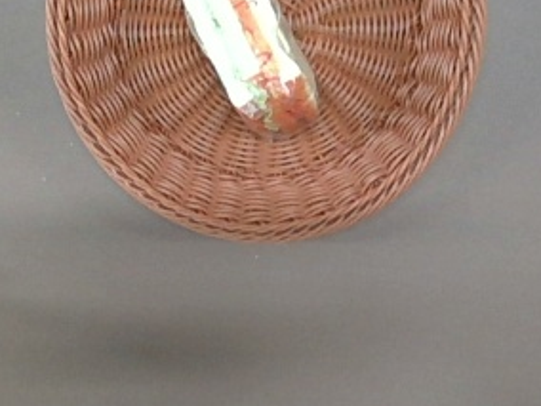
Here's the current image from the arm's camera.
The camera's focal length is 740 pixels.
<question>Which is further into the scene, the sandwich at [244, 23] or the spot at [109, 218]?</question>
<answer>I'd go with the spot at [109, 218].</answer>
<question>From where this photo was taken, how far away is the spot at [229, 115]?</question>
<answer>Maybe 0.567m.</answer>
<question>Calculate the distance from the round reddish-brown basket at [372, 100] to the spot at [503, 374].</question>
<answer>It's about 0.259m.</answer>
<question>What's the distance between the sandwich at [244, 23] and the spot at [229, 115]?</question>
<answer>That's roughly 0.111m.</answer>
